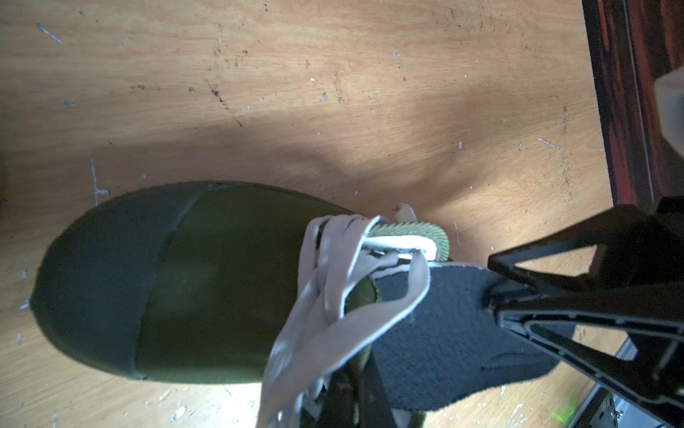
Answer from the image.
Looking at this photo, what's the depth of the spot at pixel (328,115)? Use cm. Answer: The spot at pixel (328,115) sits about 19.2 centimetres away.
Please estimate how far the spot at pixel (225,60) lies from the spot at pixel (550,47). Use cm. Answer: Estimated: 44.1 centimetres.
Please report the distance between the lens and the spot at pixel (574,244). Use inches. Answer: It's roughly 6.0 inches from the lens.
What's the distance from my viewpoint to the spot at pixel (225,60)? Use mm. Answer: 160 millimetres, roughly.
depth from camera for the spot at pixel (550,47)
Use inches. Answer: The spot at pixel (550,47) sits about 13.7 inches away.
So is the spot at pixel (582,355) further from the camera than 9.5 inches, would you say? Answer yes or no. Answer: No.
